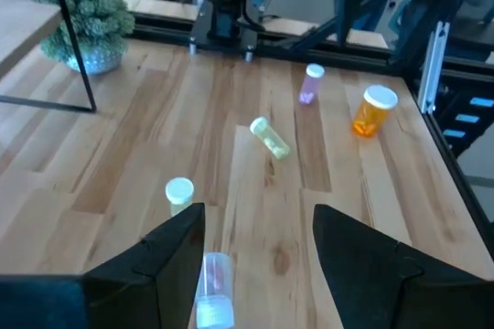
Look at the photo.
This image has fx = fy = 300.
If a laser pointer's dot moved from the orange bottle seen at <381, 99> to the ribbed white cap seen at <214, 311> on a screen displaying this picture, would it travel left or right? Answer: Left
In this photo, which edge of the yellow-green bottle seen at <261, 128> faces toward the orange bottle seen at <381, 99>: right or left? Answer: Right
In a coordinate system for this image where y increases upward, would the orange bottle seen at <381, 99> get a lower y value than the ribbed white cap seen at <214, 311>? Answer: No
